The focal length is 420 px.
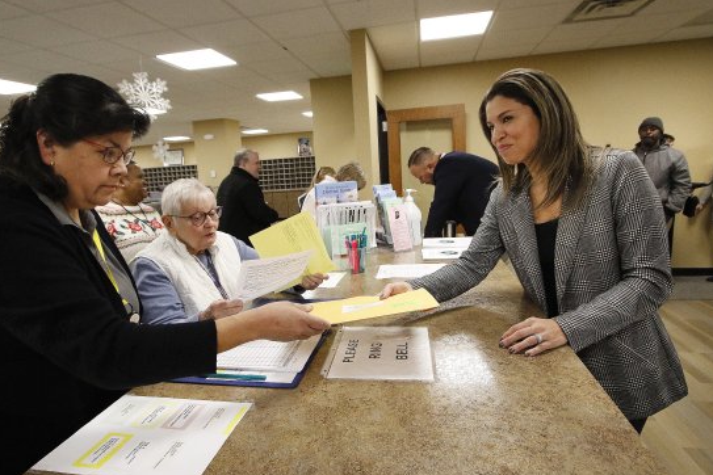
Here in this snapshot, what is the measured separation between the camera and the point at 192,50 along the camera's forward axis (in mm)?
4217

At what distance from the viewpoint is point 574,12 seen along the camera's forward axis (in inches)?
155

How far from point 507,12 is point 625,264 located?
3564 millimetres

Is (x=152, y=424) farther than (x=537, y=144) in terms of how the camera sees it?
No

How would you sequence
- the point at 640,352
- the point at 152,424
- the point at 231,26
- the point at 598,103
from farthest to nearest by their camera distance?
the point at 598,103 > the point at 231,26 > the point at 640,352 > the point at 152,424

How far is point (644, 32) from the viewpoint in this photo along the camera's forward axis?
4.70m

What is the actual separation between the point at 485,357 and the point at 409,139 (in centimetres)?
517

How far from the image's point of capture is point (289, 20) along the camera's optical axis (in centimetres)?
361

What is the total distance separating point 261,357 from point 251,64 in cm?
477

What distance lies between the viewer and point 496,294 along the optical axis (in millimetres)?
1341

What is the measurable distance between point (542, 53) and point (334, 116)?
2.87m

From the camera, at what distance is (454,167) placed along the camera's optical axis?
2.93 meters

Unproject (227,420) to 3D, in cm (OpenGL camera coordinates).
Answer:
(-22, -31, -70)

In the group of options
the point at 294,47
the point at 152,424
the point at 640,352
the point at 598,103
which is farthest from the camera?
the point at 598,103

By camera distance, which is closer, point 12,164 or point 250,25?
point 12,164

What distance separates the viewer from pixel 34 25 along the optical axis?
3.22 metres

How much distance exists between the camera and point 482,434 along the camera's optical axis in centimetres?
64

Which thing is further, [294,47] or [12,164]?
[294,47]

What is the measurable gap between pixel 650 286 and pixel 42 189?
1347mm

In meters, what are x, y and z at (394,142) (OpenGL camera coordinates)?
(0.51, 1.28, -5.60)

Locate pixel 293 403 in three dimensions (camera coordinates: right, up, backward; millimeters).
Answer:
(-114, -296, -748)

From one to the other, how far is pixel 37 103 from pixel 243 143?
12647 millimetres

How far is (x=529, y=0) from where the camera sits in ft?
11.7
